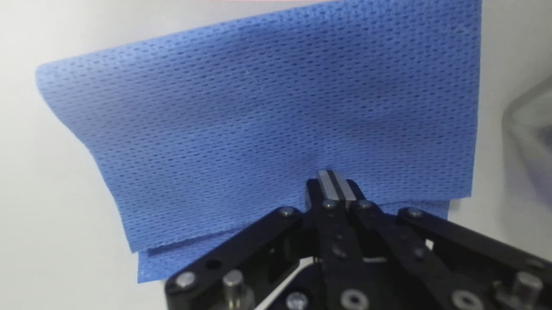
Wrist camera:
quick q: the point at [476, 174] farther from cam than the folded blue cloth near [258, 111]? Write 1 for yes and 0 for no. 1
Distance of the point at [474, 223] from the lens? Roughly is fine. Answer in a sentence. The point at [474, 223] lies at roughly 21 centimetres from the camera.
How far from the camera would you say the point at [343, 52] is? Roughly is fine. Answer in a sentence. Relative to the camera, the point at [343, 52] sits at a depth of 14 centimetres.
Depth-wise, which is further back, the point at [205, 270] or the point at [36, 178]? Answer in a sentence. Of the pair the point at [205, 270] and the point at [36, 178], the one farther out is the point at [36, 178].
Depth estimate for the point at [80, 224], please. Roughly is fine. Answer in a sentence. Relative to the camera, the point at [80, 224] sits at a depth of 19 centimetres.
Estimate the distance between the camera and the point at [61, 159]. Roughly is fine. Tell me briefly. The point at [61, 159] sits 17 centimetres from the camera.
